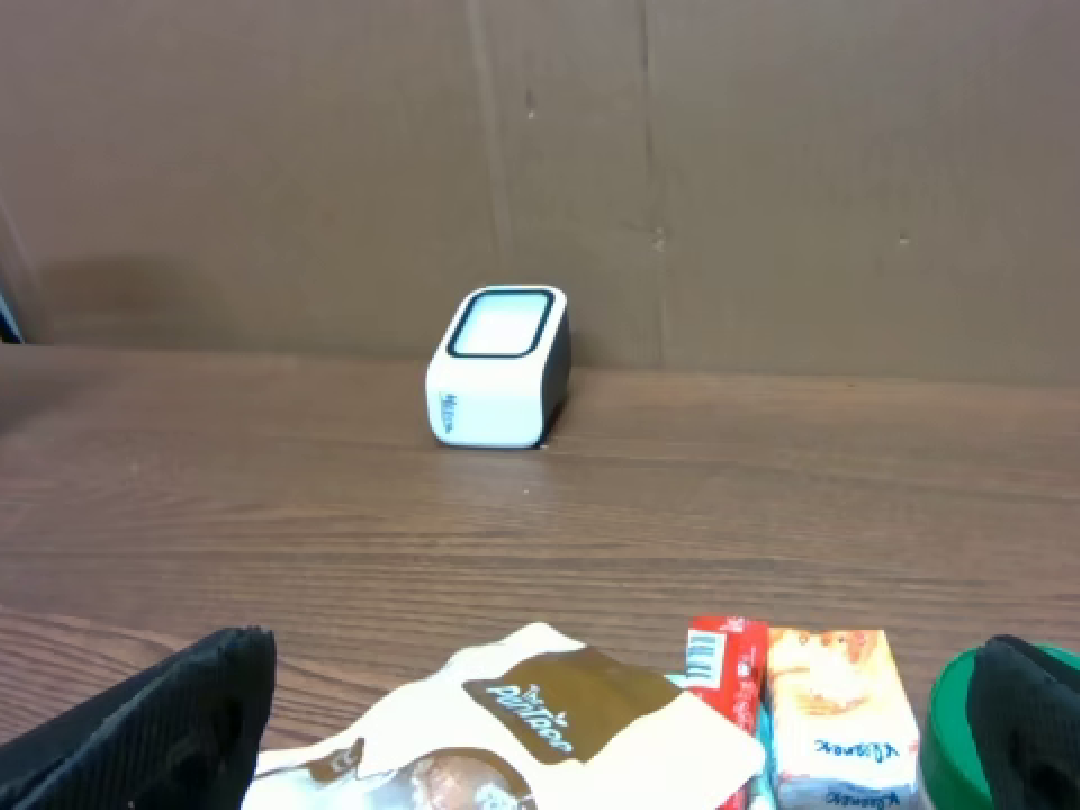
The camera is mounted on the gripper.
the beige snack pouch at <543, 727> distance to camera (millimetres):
270
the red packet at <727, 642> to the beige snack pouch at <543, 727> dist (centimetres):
8.4
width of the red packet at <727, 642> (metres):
0.029
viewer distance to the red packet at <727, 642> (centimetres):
30.5
